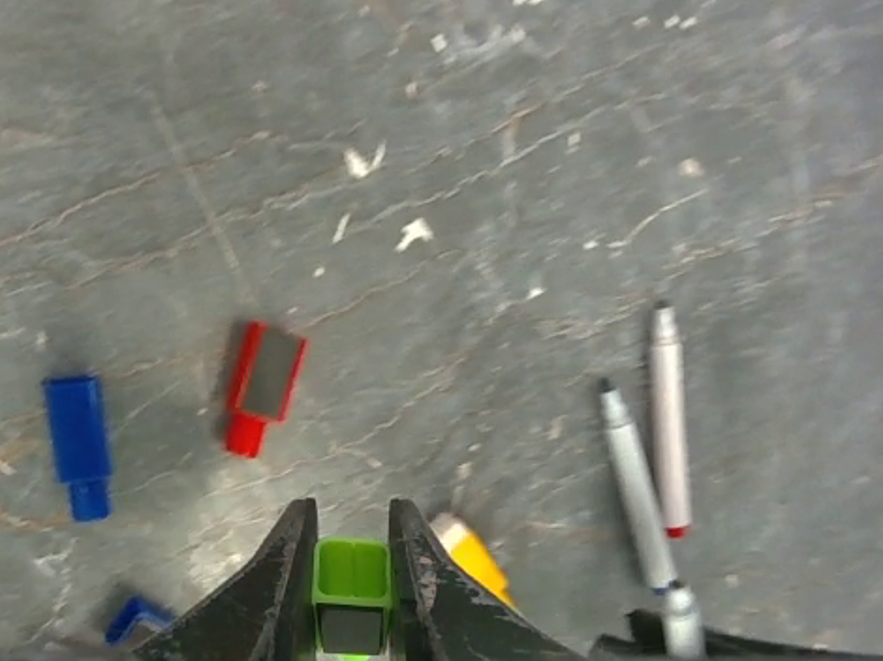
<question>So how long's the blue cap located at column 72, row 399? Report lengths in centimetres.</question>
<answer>about 3.4 centimetres</answer>
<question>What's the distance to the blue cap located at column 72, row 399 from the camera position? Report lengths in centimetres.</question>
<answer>about 16.2 centimetres</answer>
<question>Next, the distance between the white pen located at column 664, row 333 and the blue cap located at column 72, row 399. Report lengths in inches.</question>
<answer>about 7.4 inches</answer>
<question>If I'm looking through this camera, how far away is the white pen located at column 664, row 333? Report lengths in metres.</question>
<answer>about 0.246 metres</answer>
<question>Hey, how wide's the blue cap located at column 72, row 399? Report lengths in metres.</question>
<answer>about 0.012 metres</answer>
